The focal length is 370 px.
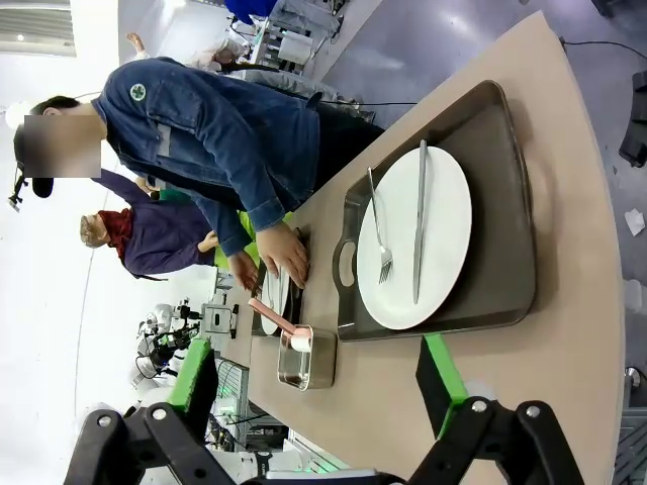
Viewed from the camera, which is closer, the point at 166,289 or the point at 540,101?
the point at 540,101

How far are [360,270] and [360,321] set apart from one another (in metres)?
0.088

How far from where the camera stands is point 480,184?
16.21 inches

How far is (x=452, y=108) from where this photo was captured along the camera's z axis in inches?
17.29

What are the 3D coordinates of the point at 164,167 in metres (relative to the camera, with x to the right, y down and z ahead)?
(-0.414, -0.211, 0.872)

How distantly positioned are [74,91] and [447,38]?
4709 millimetres

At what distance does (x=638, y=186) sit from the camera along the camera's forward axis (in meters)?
0.811

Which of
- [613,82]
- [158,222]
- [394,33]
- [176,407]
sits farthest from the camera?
[394,33]

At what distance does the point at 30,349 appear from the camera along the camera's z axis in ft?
11.278

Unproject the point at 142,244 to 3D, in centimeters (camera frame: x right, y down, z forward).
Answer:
(-106.0, -2.9, 195.6)

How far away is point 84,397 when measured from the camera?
363.9 cm

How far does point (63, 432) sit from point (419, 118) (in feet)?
16.707

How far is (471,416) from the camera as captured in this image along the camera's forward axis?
0.090m

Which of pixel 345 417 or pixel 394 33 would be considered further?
pixel 394 33

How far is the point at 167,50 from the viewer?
145.72 inches

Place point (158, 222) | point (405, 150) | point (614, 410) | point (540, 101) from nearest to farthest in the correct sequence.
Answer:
1. point (614, 410)
2. point (540, 101)
3. point (405, 150)
4. point (158, 222)

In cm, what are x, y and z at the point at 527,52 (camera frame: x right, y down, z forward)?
(25.0, -24.2, 35.7)

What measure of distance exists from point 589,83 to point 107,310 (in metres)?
5.083

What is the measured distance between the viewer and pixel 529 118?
0.354m

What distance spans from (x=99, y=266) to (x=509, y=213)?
4967 mm

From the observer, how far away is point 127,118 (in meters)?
0.754

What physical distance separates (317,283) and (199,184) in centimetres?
42.1

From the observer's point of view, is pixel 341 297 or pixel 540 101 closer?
pixel 540 101
